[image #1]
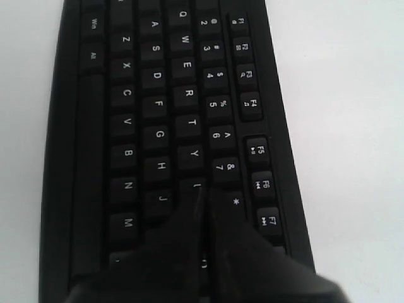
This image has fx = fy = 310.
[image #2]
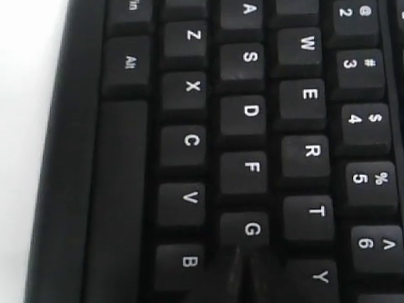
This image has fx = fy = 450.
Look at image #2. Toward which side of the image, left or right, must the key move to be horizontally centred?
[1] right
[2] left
1
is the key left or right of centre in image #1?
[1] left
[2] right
1
